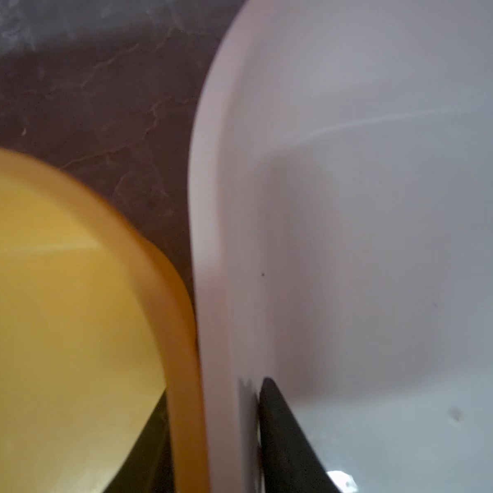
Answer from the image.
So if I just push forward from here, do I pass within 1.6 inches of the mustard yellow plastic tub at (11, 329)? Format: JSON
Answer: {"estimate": false}
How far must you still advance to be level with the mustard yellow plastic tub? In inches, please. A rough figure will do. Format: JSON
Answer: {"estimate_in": 1}
